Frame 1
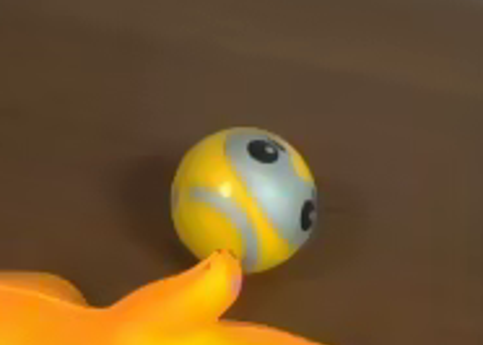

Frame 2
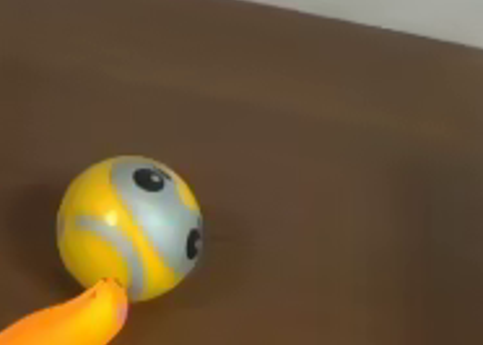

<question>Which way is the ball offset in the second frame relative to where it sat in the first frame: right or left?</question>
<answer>Left.</answer>
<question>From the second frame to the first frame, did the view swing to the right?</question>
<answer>No.</answer>
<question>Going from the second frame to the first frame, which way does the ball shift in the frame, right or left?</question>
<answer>Right.</answer>
